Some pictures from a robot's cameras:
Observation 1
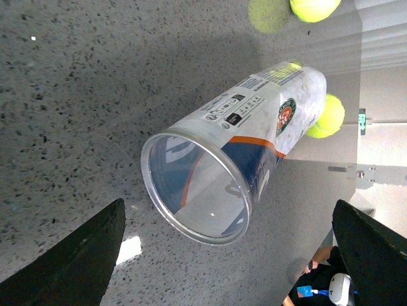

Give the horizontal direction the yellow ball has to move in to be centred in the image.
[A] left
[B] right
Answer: A
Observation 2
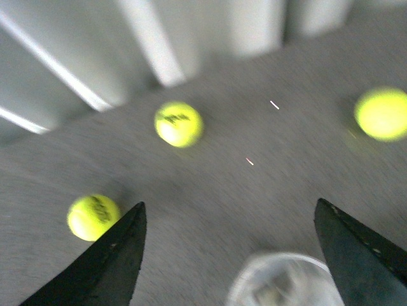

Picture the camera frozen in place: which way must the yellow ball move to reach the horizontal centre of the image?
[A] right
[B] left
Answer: A
